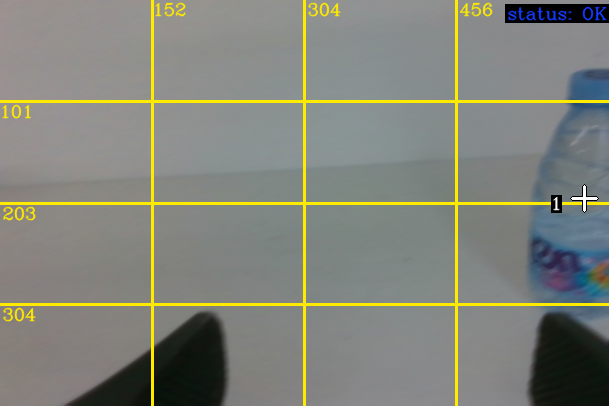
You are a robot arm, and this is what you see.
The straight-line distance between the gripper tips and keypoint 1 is twenty-four centimetres.
